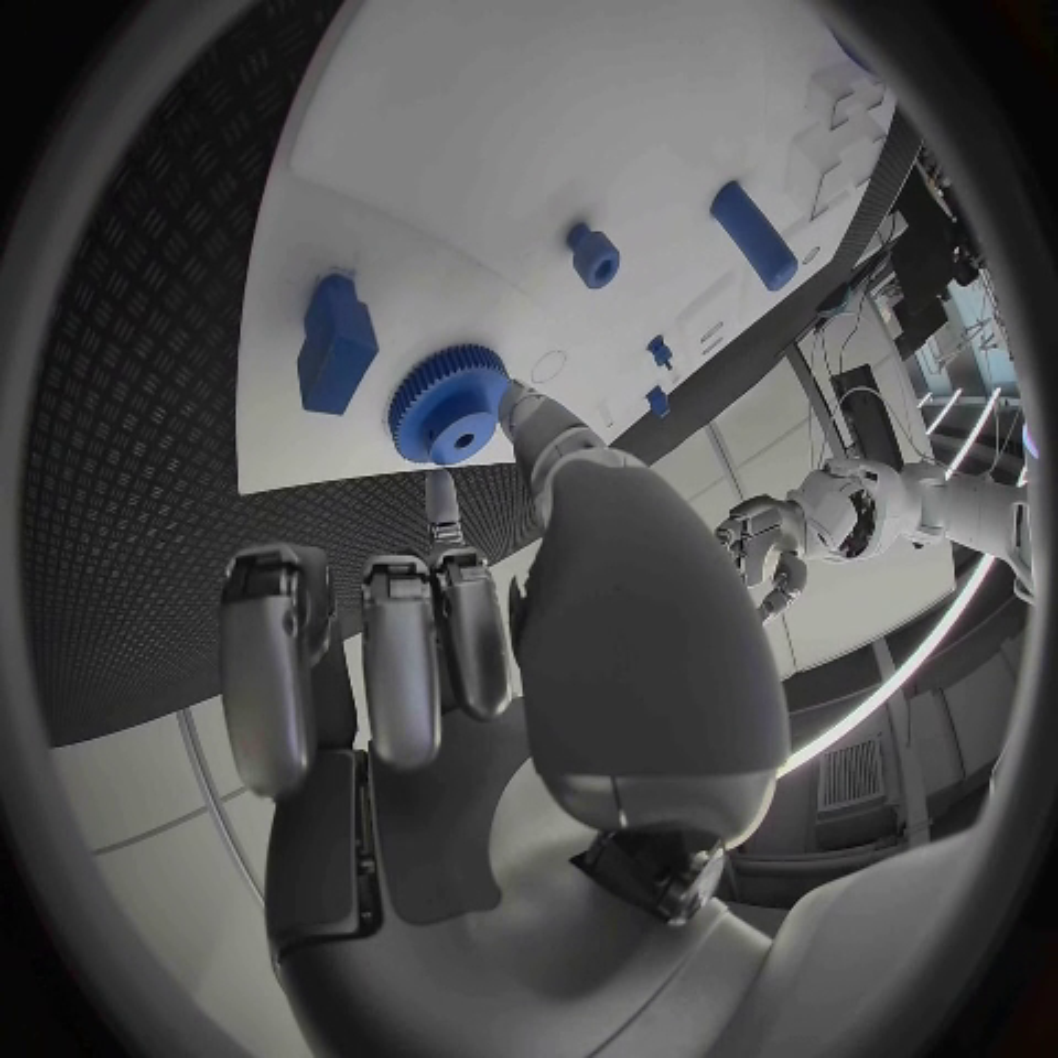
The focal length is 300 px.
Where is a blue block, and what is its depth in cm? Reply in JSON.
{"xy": [336, 344], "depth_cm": 5.6}
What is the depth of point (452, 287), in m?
0.09
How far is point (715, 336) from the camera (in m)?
0.22
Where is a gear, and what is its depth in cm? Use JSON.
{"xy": [452, 406], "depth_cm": 12.0}
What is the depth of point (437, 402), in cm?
11.8
